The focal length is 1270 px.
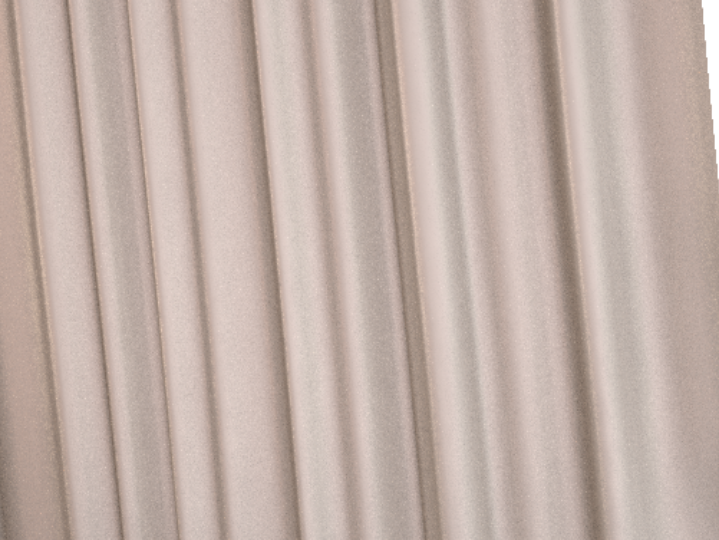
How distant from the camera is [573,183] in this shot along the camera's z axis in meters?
0.80

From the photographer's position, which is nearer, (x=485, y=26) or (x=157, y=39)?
(x=485, y=26)

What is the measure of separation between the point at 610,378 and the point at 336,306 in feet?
0.68

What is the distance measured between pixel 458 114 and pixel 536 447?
0.74 feet

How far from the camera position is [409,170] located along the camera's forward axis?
2.83ft

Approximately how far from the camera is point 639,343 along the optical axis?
32.0 inches

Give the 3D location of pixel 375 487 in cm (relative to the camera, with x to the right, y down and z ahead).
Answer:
(1, 16, 91)

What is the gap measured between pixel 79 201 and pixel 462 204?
345mm

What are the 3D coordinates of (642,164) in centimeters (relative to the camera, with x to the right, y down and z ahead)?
(17, -6, 81)

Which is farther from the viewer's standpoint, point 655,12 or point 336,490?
point 336,490

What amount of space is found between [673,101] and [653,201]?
6 cm

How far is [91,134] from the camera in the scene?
1010 mm

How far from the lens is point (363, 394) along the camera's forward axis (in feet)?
2.98

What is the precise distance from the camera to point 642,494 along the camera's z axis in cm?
81

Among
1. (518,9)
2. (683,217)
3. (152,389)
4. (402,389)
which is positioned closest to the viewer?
(683,217)

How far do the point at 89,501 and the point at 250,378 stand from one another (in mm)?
198

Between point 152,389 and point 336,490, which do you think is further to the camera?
point 152,389

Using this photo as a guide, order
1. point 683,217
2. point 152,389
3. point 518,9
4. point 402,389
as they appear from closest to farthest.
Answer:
point 683,217, point 518,9, point 402,389, point 152,389

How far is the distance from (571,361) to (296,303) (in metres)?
0.20

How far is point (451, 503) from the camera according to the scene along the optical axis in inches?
33.9

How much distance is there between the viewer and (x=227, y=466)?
0.95 metres

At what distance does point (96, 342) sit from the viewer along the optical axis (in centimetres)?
104

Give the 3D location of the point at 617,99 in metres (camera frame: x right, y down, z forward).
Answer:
(0.16, -0.10, 0.81)
